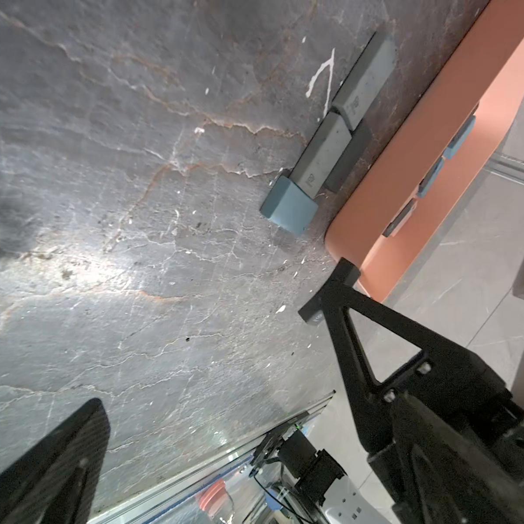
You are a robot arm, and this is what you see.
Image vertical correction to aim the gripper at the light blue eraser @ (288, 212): up
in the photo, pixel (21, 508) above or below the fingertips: below
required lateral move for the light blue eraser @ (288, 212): right
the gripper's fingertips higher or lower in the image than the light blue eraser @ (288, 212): lower
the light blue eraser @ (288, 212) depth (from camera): 18 cm
